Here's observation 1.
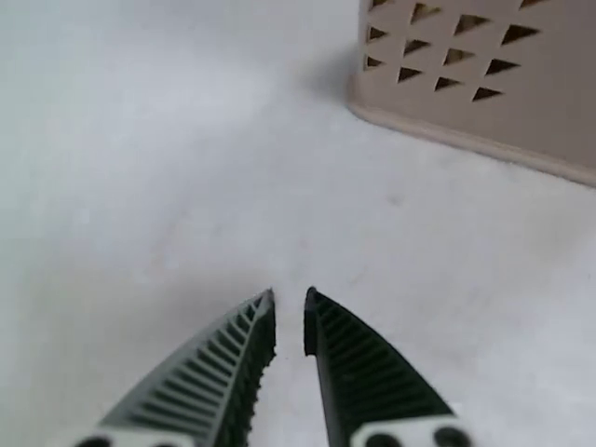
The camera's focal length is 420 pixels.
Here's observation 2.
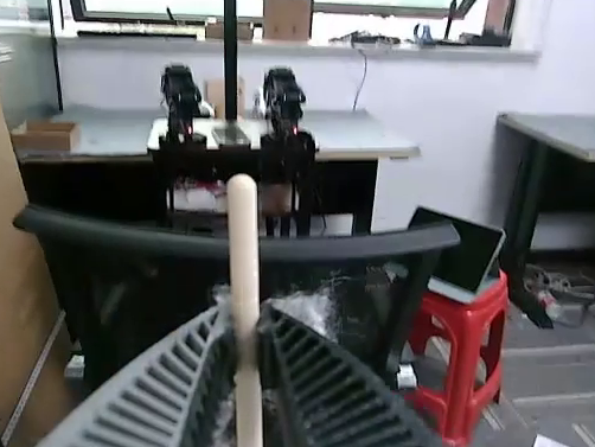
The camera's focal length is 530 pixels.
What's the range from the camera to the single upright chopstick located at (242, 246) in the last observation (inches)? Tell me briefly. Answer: Approximately 4.8 inches.
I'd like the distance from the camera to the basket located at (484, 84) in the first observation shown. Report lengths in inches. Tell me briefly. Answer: I'd estimate 6.5 inches.
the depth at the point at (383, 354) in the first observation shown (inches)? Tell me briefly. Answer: Around 3.9 inches.
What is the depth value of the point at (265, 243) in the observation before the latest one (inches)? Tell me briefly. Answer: The point at (265, 243) in the observation before the latest one sits about 7.5 inches away.
